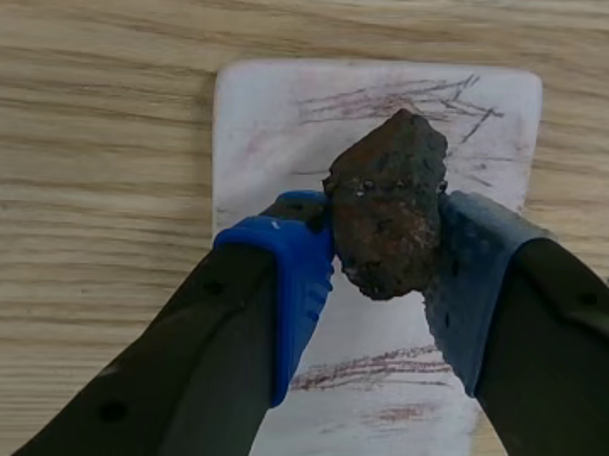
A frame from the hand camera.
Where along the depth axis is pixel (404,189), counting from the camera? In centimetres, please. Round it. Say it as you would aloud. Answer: Thirteen centimetres.
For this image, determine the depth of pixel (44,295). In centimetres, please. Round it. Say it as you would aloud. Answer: Fourteen centimetres.
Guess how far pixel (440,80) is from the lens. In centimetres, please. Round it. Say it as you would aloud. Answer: Twelve centimetres.
